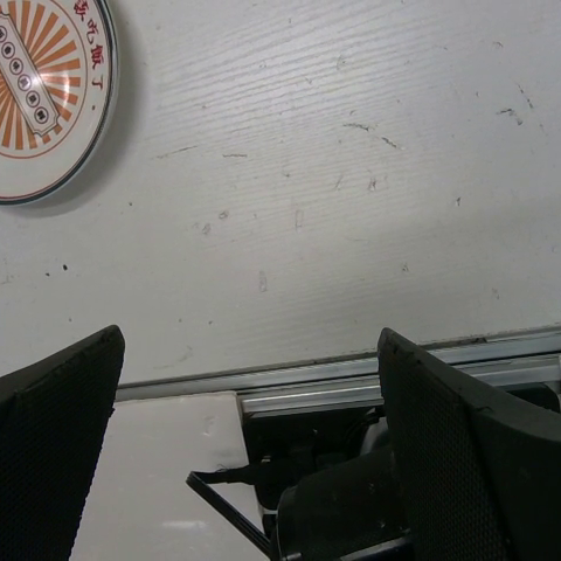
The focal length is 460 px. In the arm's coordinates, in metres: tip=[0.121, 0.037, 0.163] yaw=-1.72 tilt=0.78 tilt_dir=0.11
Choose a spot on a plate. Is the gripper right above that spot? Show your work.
Plate: pixel (6, 82)
Where the gripper would land: (318, 282)
Offset right in the picture ~ -0.224 m
Offset up in the picture ~ 0.137 m
Picture right, in the arm's axes = (cos(yaw), sin(yaw)) = (cos(-1.72), sin(-1.72)) = (-0.149, -0.989)
Picture up, in the arm's axes = (-sin(yaw), cos(yaw)) = (0.989, -0.149)
Move = offset right * picture right + offset up * picture up = -0.224 * (-0.149, -0.989) + 0.137 * (0.989, -0.149) = (0.169, 0.201) m
New position = tip + move = (0.121, 0.037) + (0.169, 0.201) = (0.290, 0.238) m
Distance to move = sqrt(0.169**2 + 0.201**2) = 0.263 m
Lined up (within 0.02 m)? 0.263 >= 0.02, so no
